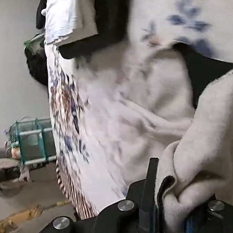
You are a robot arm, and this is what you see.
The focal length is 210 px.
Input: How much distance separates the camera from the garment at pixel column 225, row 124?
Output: Approx. 0.08 m
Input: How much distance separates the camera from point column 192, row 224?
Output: Approx. 0.07 m
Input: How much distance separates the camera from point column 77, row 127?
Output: Approx. 0.65 m
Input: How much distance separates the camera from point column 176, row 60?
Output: Approx. 0.28 m
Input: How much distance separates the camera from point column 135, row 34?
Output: Approx. 0.35 m
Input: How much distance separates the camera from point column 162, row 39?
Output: Approx. 0.30 m
